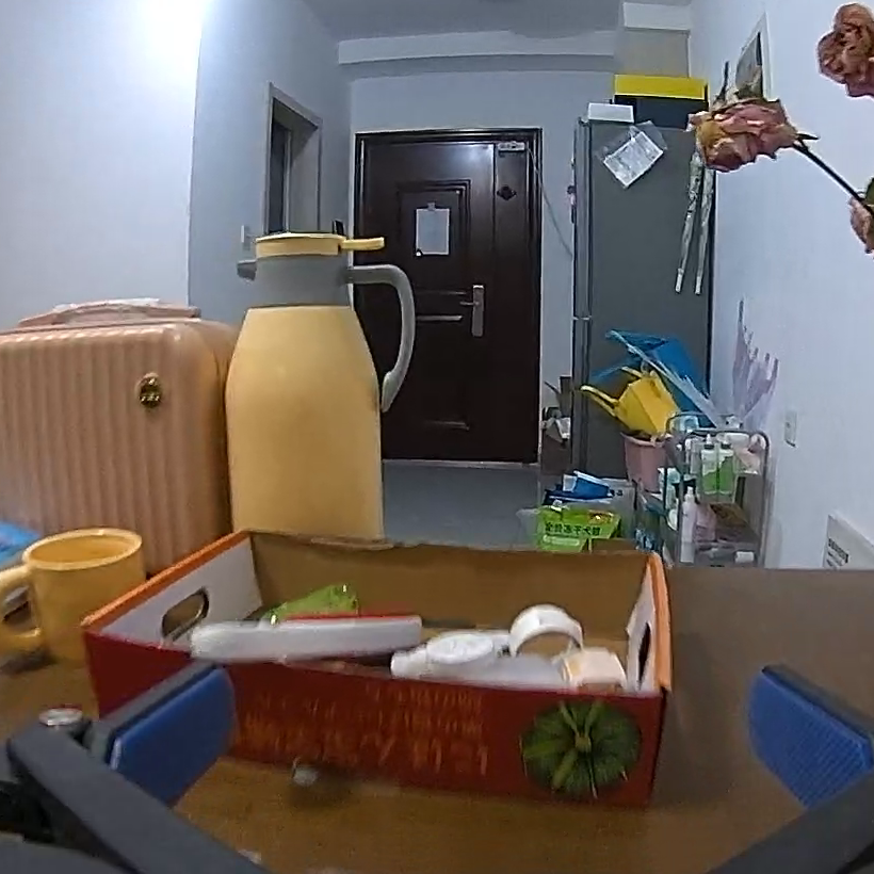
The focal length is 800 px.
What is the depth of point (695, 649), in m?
0.572
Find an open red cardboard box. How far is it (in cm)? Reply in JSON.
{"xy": [385, 742], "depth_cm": 38.6}
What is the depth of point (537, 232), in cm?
460.7
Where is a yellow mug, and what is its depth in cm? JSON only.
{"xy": [69, 588], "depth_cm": 50.0}
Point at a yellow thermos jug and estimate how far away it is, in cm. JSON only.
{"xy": [306, 407], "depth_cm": 64.2}
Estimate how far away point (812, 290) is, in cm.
174.5
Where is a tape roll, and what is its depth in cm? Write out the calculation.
Position in the image: (547, 624)
Endpoints: (508, 631), (579, 623)
Apparent size = √((579 - 508)² + (631 - 623)²) = 71 px
True size ≈ 4.4 cm
Distance from the camera = focal length × true size / apparent size = 800 × 4.4 / 71 = 49.6 cm
